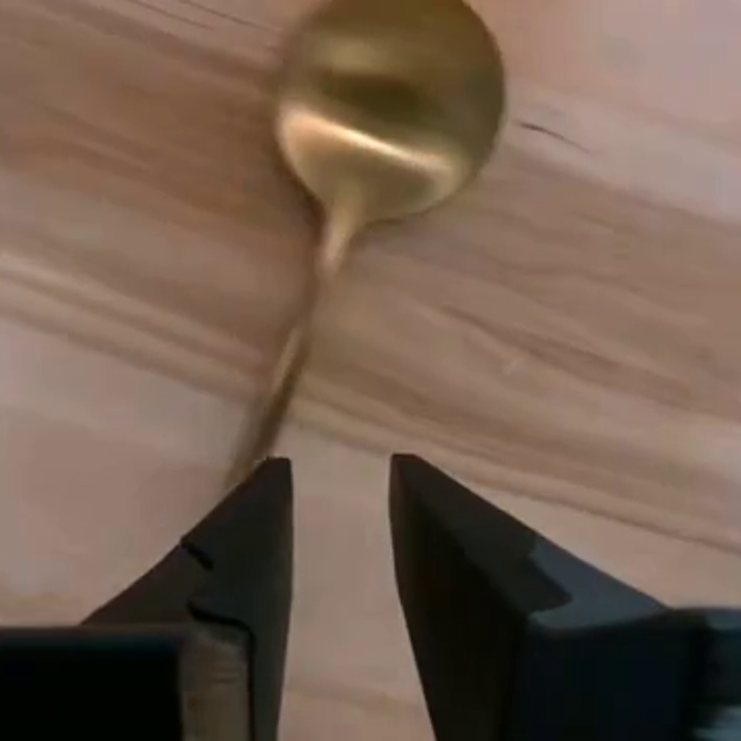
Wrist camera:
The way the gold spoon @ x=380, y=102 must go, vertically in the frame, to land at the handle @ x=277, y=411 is down.
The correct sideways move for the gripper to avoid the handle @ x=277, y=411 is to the right.
